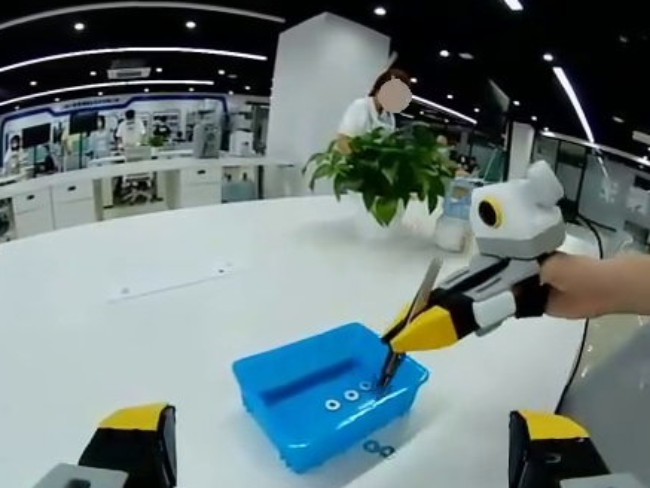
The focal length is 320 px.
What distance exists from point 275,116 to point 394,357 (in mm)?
3432

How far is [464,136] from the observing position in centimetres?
459.6

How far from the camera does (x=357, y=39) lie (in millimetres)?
2676

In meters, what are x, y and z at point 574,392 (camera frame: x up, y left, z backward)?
(-0.199, -0.337, -0.292)

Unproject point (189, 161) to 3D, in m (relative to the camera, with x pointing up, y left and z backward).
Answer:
(0.759, 1.243, -2.626)

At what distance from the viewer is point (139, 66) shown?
3.741 m

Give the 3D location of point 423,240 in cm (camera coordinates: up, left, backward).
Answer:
(1.2, -29.1, -90.4)

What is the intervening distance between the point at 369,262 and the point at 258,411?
0.505 meters

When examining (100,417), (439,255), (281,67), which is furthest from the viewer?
(281,67)

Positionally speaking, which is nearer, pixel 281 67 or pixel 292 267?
pixel 292 267

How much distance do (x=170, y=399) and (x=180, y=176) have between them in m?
2.388

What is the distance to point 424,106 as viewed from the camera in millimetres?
4667

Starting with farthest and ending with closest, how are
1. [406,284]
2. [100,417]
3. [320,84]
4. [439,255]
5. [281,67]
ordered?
[281,67] → [320,84] → [439,255] → [406,284] → [100,417]

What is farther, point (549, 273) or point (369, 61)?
point (369, 61)

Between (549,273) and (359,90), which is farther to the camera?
(359,90)

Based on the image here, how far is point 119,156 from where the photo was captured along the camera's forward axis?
3585 millimetres

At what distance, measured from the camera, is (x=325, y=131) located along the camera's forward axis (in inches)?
110.88

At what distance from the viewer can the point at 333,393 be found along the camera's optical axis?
1.052 ft

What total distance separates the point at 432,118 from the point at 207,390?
5294 millimetres

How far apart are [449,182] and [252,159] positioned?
93.35 inches

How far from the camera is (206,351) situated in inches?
14.62

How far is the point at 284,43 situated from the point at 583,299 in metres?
3.682

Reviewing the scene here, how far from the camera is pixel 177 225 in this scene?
0.857 m
